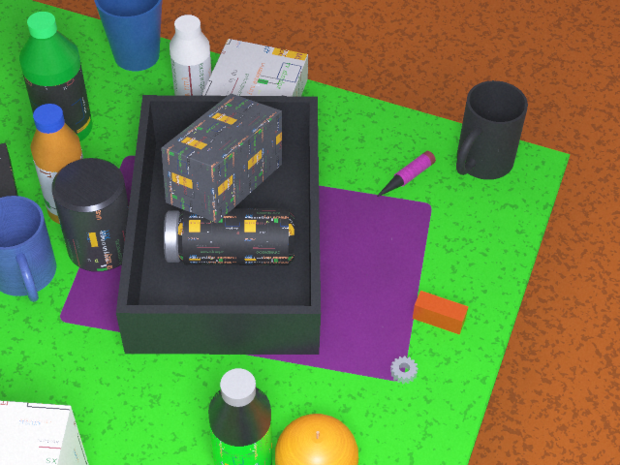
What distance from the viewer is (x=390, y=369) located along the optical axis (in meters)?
1.125

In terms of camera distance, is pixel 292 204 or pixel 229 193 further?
pixel 292 204

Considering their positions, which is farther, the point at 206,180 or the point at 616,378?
the point at 616,378

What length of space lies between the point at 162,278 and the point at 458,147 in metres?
0.381

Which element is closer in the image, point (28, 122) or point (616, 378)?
point (28, 122)

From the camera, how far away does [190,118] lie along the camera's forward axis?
1.281m

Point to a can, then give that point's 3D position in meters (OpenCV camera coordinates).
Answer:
(92, 212), at (-0.220, -0.020, 1.118)

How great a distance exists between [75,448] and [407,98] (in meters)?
1.566

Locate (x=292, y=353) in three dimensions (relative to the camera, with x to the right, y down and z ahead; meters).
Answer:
(-0.018, 0.124, 1.138)

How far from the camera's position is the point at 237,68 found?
133.9cm

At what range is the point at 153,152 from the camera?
1291mm

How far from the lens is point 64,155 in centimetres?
115.8

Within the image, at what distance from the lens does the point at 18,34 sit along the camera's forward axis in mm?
1434

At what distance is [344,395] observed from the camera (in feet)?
3.647

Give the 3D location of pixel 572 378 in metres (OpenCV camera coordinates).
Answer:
(0.462, 0.257, 1.950)

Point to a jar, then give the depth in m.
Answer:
(231, 238), 1.161 m

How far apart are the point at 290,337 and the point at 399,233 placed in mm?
203

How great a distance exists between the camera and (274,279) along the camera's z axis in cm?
119.5

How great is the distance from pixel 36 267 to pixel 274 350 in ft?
0.868
